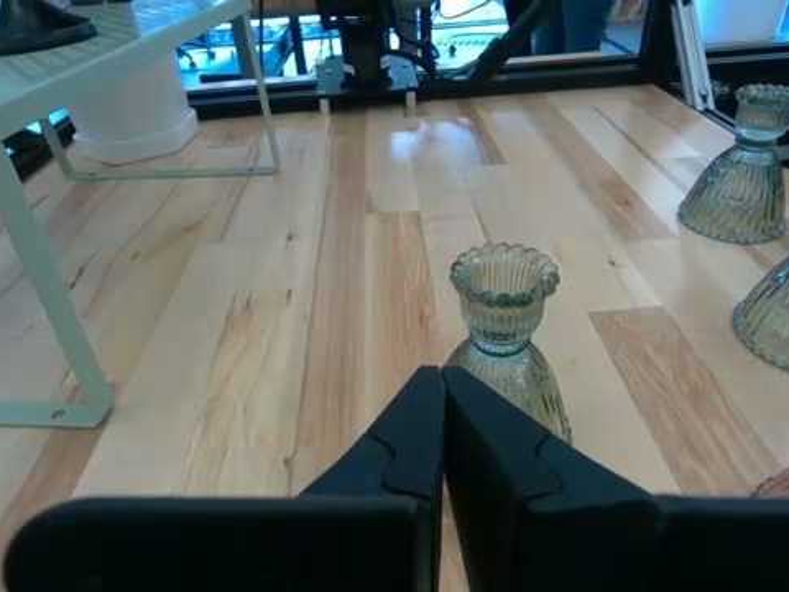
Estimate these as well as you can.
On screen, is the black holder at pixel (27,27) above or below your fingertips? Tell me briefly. In the picture, the black holder at pixel (27,27) is above the fingertips.
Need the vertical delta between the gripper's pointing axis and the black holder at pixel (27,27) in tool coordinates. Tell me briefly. Offset is 10.1cm up.
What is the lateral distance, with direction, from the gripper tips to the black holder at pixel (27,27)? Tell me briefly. It comes to 22.3cm to the left.
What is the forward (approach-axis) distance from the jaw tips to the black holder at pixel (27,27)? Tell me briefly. Still 24.2cm.
